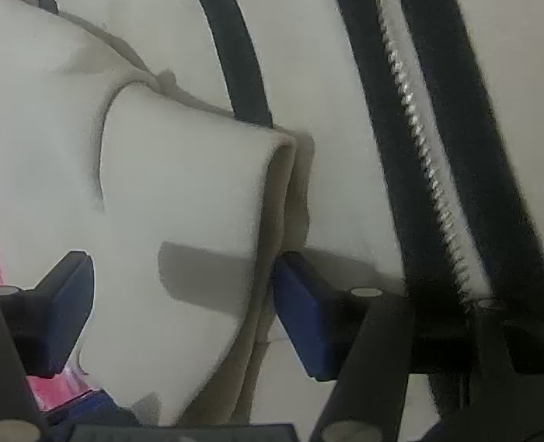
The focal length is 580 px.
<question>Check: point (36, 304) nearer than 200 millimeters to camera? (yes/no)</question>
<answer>yes</answer>
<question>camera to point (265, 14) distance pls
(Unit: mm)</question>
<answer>168 millimeters</answer>
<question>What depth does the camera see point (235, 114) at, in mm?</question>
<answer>181 millimeters</answer>
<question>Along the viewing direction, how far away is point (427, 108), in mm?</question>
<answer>134 millimeters</answer>
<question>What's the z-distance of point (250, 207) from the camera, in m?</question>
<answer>0.156 meters</answer>
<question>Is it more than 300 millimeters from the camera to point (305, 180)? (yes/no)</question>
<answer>no</answer>
